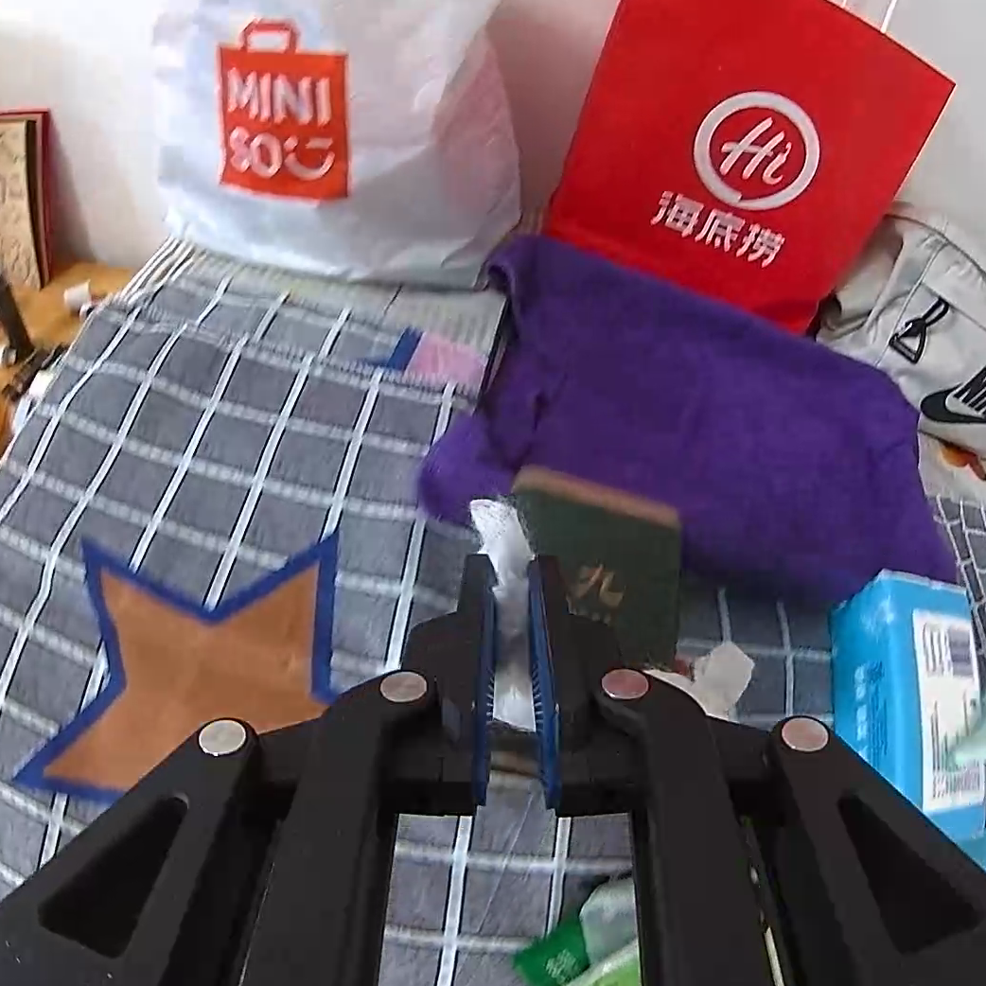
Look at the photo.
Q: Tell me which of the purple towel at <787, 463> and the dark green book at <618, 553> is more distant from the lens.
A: The purple towel
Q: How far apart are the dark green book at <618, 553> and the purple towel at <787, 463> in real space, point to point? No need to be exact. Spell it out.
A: Twenty-one centimetres
